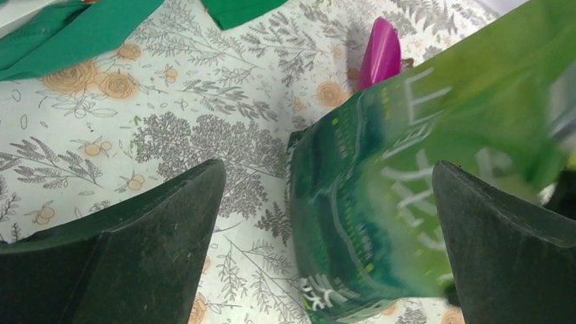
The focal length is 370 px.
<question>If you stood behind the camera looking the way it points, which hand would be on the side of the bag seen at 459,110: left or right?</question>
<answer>right</answer>
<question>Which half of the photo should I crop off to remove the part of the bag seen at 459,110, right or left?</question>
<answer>right</answer>
